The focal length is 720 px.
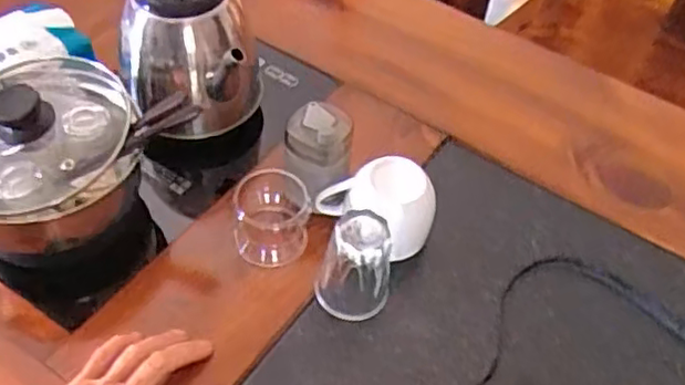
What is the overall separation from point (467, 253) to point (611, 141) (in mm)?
229

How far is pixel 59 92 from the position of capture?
0.624m

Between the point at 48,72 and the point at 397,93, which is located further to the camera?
the point at 397,93

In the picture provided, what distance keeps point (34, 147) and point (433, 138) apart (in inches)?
14.61

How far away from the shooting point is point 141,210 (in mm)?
617

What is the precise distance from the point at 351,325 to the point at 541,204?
0.222m

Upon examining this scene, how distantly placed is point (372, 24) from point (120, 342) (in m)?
0.487

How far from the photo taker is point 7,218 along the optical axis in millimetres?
527

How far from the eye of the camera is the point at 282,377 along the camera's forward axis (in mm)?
550

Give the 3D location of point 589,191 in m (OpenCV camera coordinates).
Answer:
(0.232, -0.001, 0.686)

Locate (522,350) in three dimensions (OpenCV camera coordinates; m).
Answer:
(0.142, 0.124, 0.579)

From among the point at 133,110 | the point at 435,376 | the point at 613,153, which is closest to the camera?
the point at 435,376

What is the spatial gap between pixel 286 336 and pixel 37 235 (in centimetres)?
21.1

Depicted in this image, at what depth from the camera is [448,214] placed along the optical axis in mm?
659

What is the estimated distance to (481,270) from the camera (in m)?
0.622

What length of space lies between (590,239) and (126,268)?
412 mm

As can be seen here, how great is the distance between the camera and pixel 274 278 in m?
0.620

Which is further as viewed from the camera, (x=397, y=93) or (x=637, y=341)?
(x=397, y=93)

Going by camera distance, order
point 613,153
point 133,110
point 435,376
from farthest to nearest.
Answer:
1. point 613,153
2. point 133,110
3. point 435,376

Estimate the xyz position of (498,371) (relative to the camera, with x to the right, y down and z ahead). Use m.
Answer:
(0.120, 0.138, 0.567)

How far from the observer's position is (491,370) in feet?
1.863

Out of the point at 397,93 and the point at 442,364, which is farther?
the point at 397,93

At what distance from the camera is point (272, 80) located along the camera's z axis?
772 millimetres
